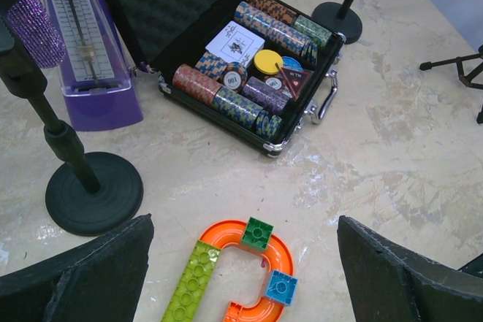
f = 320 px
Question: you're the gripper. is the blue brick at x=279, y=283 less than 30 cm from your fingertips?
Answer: Yep

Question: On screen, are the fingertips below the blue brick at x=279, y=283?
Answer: Nope

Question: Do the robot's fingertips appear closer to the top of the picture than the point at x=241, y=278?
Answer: Yep

